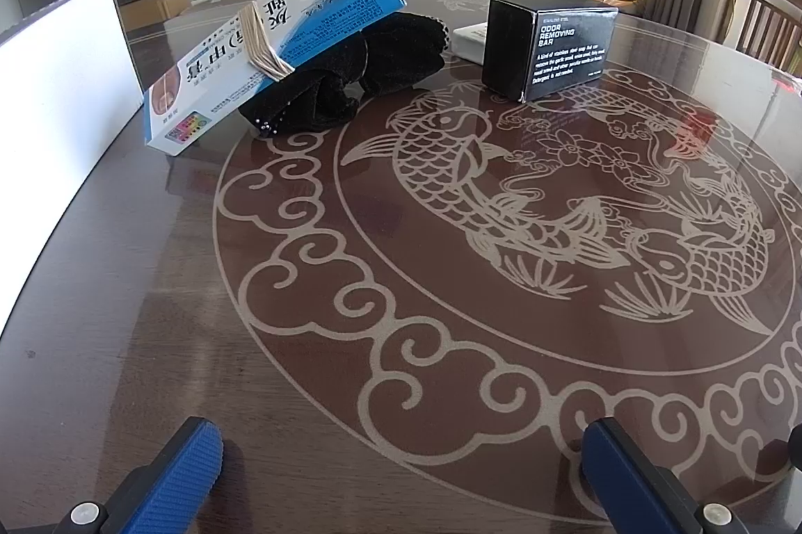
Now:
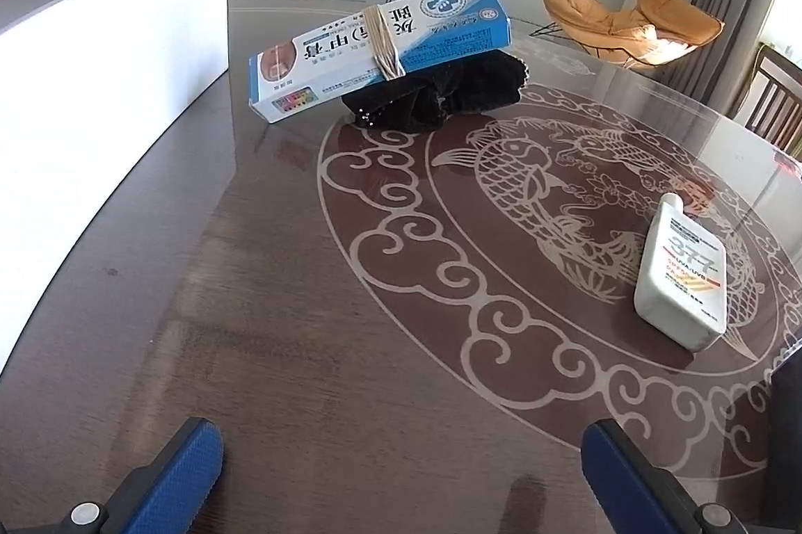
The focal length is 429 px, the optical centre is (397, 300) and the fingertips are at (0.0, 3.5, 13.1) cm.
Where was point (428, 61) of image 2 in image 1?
[313, 49]
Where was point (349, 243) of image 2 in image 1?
[238, 284]
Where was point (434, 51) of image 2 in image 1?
[315, 36]
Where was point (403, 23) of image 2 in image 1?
[277, 15]
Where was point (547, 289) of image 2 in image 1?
[476, 297]
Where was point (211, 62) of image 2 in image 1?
[120, 102]
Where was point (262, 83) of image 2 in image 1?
[153, 118]
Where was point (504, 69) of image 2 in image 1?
[417, 35]
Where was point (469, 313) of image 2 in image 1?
[370, 348]
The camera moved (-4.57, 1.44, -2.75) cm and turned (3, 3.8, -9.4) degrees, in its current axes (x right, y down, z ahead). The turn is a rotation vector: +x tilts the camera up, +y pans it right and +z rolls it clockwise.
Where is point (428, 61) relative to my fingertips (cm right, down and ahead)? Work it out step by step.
In image 1: (313, 49)
Lens distortion: too large to triangulate
Estimated depth ≈ 19.0 cm
Right of the camera ≈ 1.6 cm
Down from the camera ≈ -11.9 cm
From the fingertips = (right, down, depth) - fingertips = (1.6, -11.9, 19.0) - (0.0, 3.5, 13.1) = (1.6, -15.4, 5.9) cm
Would the fingertips close on that exact spot? no
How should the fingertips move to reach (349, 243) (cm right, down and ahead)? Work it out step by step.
In image 1: (238, 284)
Lens distortion: small
With the camera's turn undone = (238, 284) rotated by (-3, -3.8, 9.4) degrees = (208, 277)
Shift in x = 208 - 349 = -141 px
Pixels from centre = 208 - 397 = -189 px
Depth = (focal length * move right - pixels from centre * move ahead) / shift = (429 * (-4.57) - (-189) * (-2.75)) / (-141) = (-1960.53 - 519.75) / (-141) = -2480.28 / (-141) = 17.6 cm
Right of the camera = (x - centre x) * depth / focal length = (349 - 397) * 17.6 / 429 = -2.0 cm
Down from the camera = (y - centre y) * depth / focal length = (243 - 300) * 17.6 / 429 = -2.3 cm
From the fingertips = (right, down, depth) - fingertips = (-2.0, -2.3, 17.6) - (0.0, 3.5, 13.1) = (-2.0, -5.8, 4.5) cm
Would the fingertips close on that exact spot? no
